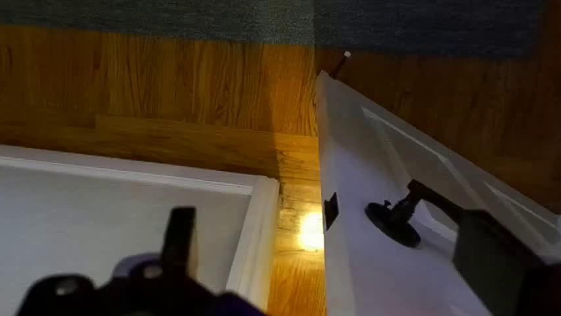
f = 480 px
Where along the depth axis is the lever handle, counting from the camera?
0.52 metres

How much distance separates the camera from point (125, 123)?
1.55 metres

How far into the scene is point (330, 53), counting from the camera?
1.43 metres

Locate a scale and estimate the distance from the camera (metres).
I can't find the scale in this picture.

